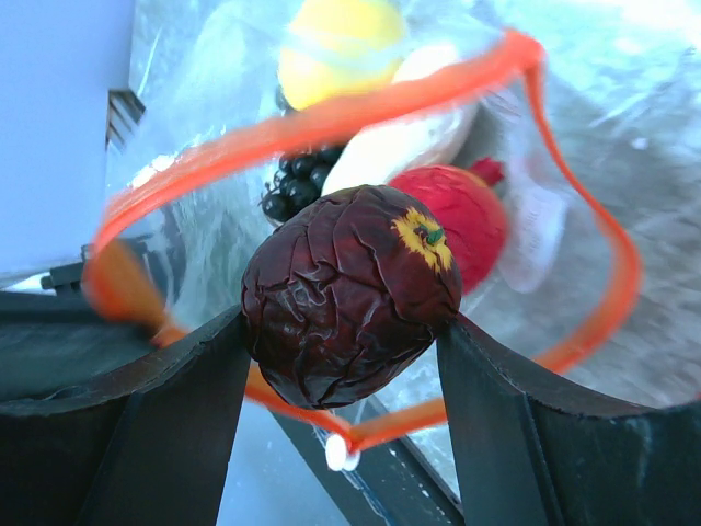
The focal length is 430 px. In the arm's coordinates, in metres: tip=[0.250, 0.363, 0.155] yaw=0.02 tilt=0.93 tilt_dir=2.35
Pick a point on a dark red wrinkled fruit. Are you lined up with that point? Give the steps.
Dark red wrinkled fruit: at (345, 290)
Where the gripper would land if it went straight down: (516, 249)
Error right in the image ≈ 0.026 m, after correcting for the viewing angle (in raw pixels, the point is left of the landing spot)
Error up in the image ≈ 0.020 m, after correcting for the viewing angle (in raw pixels, the point is below the landing spot)
Image right, in the arm's axes = (cos(yaw), sin(yaw)) = (cos(0.02), sin(0.02)) = (1.000, 0.020)
Image up, in the arm's axes = (-sin(yaw), cos(yaw)) = (-0.020, 1.000)
Move = error right * image right + error up * image up = 0.026 * (1.000, 0.020) + 0.020 * (-0.020, 1.000) = (0.026, 0.021) m
Target = tip + move = (0.250, 0.363) + (0.026, 0.021) = (0.276, 0.384) m
Distance to move = sqrt(0.026^2 + 0.021^2) = 0.033 m
Lined up (within 0.02 m)? 0.033 >= 0.02, so no
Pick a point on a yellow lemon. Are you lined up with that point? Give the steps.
Yellow lemon: at (334, 49)
Where the gripper would land if it went straight down: (516, 249)
Error right in the image ≈ -0.082 m
Error up in the image ≈ 0.108 m
Image right, in the arm's axes = (cos(yaw), sin(yaw)) = (cos(0.02), sin(0.02)) = (1.000, 0.020)
Image up, in the arm's axes = (-sin(yaw), cos(yaw)) = (-0.020, 1.000)
Move = error right * image right + error up * image up = -0.082 * (1.000, 0.020) + 0.108 * (-0.020, 1.000) = (-0.084, 0.106) m
Target = tip + move = (0.250, 0.363) + (-0.084, 0.106) = (0.166, 0.469) m
Distance to move = sqrt((-0.084)^2 + 0.106^2) = 0.135 m
Lined up (within 0.02 m)? 0.135 >= 0.02, so no
